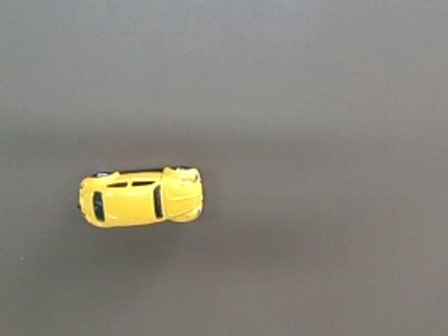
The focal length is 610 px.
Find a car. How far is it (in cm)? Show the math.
Position in the image: (141, 196)
Edge pixels: (78, 202), (203, 193)
Size in the image = sqrt((203 - 78)^2 + (202 - 193)^2) = 125 px
Physical size ≈ 10.6 cm
Depth = focal length * physical size / size in the image = 610 * 10.6 / 125 = 51.7 cm
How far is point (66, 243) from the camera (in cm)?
54.5
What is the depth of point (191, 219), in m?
0.534
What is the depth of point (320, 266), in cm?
57.4
